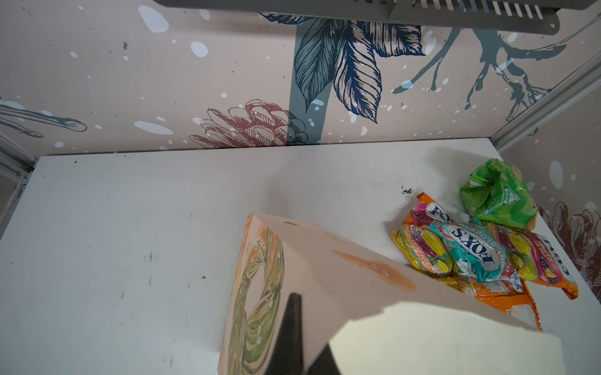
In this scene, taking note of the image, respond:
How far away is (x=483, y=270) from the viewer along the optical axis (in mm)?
363

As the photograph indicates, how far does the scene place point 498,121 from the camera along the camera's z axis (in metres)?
0.60

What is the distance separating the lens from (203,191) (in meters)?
0.44

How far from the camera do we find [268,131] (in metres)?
0.49

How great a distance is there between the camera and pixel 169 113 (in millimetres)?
414

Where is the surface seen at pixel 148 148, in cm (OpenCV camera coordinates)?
(-33.9, -7.3, 47.5)

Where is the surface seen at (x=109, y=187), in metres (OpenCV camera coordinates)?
(-0.372, 0.008, 0.414)

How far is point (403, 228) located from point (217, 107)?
1.427 feet

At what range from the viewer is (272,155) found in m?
0.50

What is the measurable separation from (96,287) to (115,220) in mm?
105

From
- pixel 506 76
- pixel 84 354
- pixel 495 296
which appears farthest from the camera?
pixel 506 76

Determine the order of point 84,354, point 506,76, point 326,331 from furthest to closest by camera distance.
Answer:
1. point 506,76
2. point 84,354
3. point 326,331

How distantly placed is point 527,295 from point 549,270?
0.185 feet

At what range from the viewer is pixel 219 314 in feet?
1.13

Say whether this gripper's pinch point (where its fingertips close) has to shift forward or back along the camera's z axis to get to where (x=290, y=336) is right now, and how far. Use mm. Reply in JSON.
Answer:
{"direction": "back", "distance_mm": 25}

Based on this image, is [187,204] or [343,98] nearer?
[187,204]

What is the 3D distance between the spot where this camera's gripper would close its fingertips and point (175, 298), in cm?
34.6

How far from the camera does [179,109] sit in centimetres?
41.3

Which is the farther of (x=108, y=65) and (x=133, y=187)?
(x=133, y=187)

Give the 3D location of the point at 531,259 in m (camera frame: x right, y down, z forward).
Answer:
(0.436, 0.135, 0.397)

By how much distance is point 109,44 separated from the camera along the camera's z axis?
1.002 ft

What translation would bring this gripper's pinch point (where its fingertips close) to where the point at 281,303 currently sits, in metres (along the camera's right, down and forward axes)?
(-0.008, 0.003, 0.007)

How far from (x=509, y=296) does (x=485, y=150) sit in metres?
0.39

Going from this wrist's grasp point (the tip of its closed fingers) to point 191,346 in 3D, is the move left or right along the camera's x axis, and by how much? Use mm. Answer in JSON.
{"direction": "left", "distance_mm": 162}

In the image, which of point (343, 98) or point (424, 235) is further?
point (343, 98)

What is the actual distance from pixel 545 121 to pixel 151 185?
963mm

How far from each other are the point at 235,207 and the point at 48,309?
0.30 m
